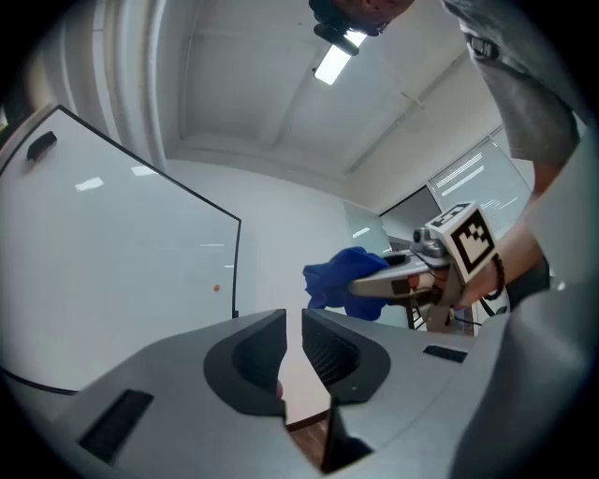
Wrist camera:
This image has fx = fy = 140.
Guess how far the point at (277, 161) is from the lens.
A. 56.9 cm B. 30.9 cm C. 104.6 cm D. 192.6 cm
D
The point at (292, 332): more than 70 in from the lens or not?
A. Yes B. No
B
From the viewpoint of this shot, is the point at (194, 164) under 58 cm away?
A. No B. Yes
A
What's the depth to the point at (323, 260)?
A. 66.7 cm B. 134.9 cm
B
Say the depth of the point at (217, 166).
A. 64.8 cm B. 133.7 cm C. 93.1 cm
B
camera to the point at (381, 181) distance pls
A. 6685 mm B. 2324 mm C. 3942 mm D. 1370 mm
B
